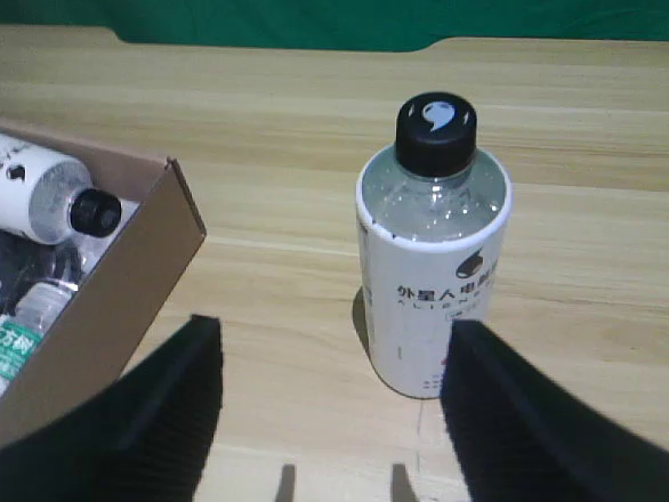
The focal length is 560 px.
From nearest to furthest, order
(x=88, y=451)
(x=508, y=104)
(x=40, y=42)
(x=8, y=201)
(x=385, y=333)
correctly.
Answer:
(x=88, y=451), (x=385, y=333), (x=8, y=201), (x=508, y=104), (x=40, y=42)

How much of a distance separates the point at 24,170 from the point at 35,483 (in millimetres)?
344

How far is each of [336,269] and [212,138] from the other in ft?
0.600

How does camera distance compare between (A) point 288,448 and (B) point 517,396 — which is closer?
(B) point 517,396

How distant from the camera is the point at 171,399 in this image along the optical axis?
0.089 meters

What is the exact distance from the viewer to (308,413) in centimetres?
33.8

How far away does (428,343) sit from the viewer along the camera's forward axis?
0.908 feet

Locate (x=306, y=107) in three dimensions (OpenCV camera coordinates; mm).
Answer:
(-25, -130, 506)

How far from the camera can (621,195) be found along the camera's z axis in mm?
412

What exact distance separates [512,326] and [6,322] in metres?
0.300

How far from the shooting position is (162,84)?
546mm

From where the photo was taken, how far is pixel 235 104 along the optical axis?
0.518m

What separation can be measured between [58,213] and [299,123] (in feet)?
0.699

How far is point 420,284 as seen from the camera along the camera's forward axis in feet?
0.776

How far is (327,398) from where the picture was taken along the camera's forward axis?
1.124 ft

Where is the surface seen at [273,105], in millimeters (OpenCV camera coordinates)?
(-56, -134, 512)

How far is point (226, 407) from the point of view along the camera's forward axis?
0.345m

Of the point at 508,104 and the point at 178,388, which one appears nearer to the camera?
the point at 178,388

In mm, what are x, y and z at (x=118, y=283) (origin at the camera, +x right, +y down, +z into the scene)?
(-129, 19, 337)

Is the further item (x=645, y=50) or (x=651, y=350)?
(x=645, y=50)

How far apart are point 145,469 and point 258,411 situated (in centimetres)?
27.4

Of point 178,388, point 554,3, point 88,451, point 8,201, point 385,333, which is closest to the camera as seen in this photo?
point 88,451

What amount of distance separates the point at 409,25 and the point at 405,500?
71.3cm
